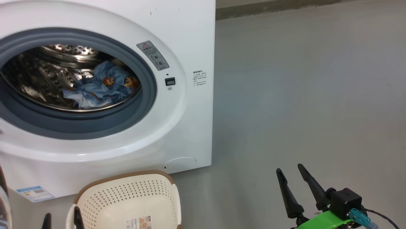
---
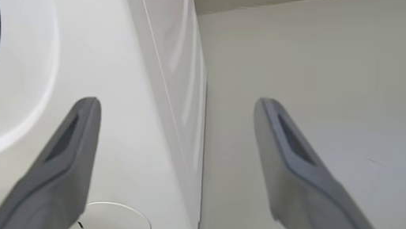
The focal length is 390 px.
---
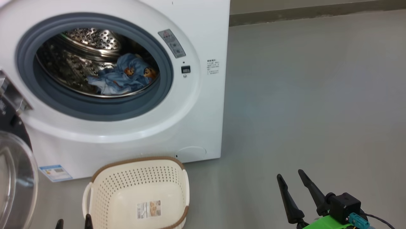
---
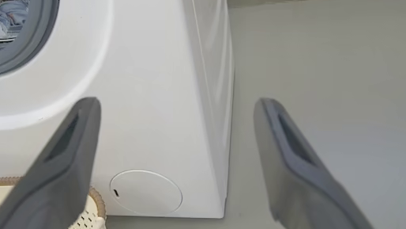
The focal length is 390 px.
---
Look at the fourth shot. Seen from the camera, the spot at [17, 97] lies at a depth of 49.8 cm.
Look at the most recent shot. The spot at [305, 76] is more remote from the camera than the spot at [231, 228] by 25.2 cm.
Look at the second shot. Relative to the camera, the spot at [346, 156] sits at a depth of 67.5 cm.
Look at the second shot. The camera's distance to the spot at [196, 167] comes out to 60.9 cm.
